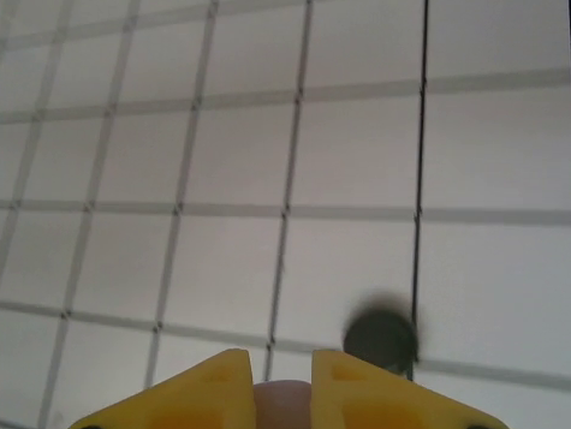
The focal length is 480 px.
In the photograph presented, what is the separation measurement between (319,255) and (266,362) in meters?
0.087

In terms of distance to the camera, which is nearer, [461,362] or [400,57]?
[461,362]

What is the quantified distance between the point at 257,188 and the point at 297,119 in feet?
0.215

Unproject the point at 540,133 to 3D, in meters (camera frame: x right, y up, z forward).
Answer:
(0.172, 0.055, 0.322)

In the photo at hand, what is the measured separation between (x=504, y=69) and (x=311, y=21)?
16.4 cm

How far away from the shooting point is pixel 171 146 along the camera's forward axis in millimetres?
429

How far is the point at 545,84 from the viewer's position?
1.080 ft

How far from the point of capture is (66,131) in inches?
18.96

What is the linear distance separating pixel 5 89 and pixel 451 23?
48.5 cm

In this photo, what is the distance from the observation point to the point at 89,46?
1.650 feet

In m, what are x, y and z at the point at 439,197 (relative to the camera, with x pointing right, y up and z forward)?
(0.108, 0.012, 0.335)

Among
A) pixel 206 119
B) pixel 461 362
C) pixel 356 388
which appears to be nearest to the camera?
pixel 356 388

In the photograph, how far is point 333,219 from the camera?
0.358 metres

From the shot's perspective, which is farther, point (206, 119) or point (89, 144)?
point (89, 144)

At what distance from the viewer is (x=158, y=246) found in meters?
0.406

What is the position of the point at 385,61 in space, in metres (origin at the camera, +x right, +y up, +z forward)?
(0.079, 0.122, 0.376)

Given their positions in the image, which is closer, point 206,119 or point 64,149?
point 206,119

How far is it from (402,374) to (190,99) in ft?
0.967

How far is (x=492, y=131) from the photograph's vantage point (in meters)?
0.334

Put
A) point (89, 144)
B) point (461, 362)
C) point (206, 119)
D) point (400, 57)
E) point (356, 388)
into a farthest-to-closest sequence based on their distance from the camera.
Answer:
point (89, 144), point (206, 119), point (400, 57), point (461, 362), point (356, 388)

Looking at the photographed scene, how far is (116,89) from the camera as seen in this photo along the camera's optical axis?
47.3 cm

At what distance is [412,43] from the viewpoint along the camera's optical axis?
0.372 metres

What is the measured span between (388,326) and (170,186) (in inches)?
8.76
